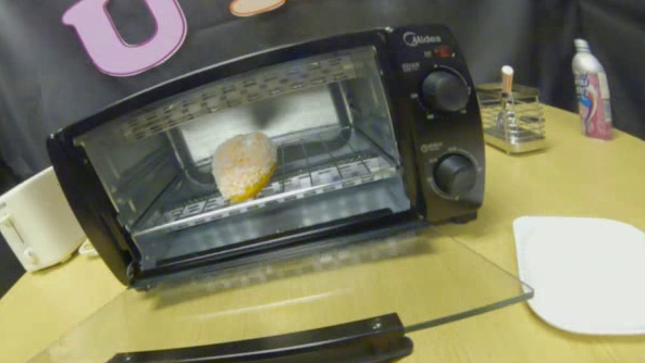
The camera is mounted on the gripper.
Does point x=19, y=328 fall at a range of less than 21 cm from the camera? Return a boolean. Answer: False
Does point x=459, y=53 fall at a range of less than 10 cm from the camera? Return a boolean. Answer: False
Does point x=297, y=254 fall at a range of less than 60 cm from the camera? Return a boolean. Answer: True
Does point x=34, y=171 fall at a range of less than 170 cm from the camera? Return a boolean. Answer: True
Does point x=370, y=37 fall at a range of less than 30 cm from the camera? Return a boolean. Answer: True
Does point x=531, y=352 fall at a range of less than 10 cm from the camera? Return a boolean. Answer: False
